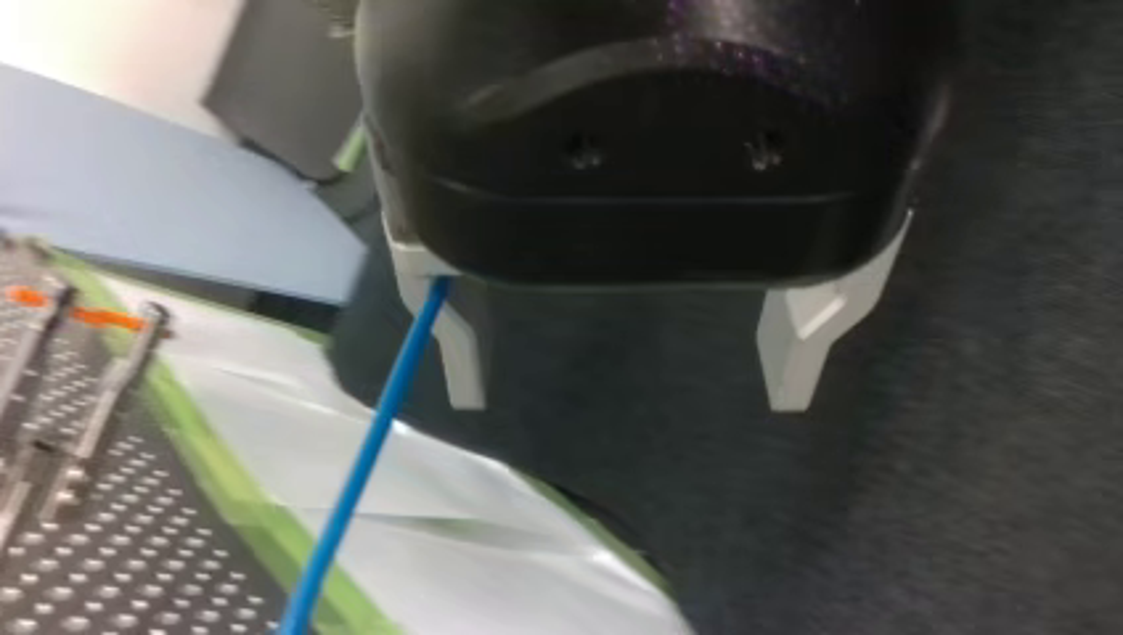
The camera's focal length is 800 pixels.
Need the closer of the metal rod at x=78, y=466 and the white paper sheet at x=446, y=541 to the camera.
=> The metal rod is nearer the lens.
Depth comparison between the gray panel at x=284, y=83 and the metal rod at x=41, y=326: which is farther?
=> The gray panel is the farther one.
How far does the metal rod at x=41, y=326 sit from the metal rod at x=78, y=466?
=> Around 4.3 centimetres.
